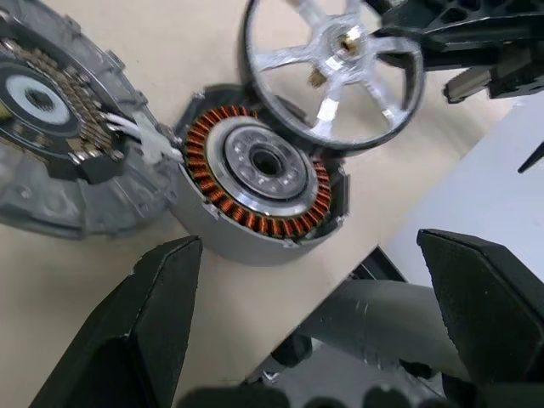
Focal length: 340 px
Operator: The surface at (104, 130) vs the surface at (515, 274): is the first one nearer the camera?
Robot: no
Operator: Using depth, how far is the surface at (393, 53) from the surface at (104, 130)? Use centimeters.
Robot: 11.6
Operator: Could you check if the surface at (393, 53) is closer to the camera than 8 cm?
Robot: no
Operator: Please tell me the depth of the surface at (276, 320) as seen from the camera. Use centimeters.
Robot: 14.7
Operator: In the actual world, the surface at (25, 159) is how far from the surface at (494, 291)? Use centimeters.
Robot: 11.7
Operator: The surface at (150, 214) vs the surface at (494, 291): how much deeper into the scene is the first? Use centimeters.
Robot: 4.4
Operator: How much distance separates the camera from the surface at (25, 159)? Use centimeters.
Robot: 8.9
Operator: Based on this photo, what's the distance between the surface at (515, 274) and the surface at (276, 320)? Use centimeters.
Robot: 9.9
